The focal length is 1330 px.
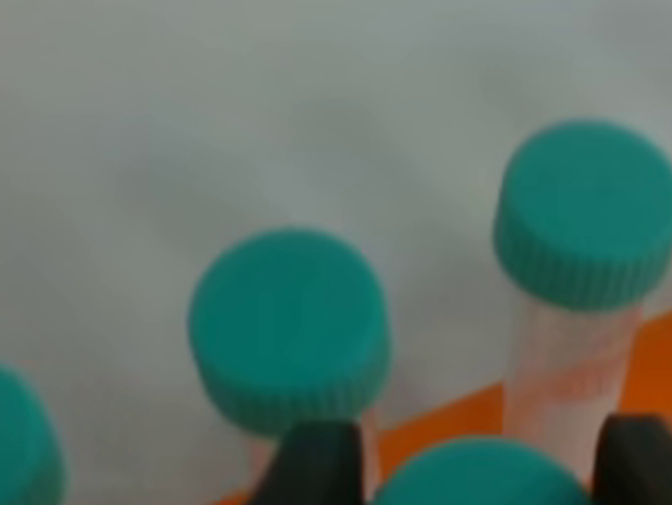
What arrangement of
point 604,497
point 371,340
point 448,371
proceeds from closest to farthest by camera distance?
point 604,497, point 371,340, point 448,371

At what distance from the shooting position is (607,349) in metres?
0.183

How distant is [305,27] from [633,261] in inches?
8.46

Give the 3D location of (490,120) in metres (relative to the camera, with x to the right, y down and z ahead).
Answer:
(0.040, -0.034, 0.340)

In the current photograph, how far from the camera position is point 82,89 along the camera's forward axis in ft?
1.152

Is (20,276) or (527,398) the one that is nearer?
(527,398)

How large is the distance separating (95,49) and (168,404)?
110 mm

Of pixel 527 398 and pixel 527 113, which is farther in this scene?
pixel 527 113

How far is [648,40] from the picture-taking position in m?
0.355

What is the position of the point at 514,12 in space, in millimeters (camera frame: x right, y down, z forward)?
(49, -66, 362)

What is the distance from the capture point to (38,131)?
34.4cm

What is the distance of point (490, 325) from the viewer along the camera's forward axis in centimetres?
30.6

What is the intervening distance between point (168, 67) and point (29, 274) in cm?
7.0

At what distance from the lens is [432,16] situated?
36.2cm

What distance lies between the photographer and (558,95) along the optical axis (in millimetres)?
345

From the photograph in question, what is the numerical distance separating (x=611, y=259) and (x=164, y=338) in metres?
0.164

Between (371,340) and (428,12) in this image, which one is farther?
(428,12)

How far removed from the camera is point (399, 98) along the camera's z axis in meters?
0.346

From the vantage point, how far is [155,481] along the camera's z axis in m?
0.287

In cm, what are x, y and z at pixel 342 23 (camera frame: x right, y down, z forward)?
(0.2, -6.2, 36.2)

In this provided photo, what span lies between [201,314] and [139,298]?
153 mm

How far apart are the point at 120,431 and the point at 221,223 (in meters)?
0.058

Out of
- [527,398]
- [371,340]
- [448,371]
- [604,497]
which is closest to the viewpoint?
[604,497]
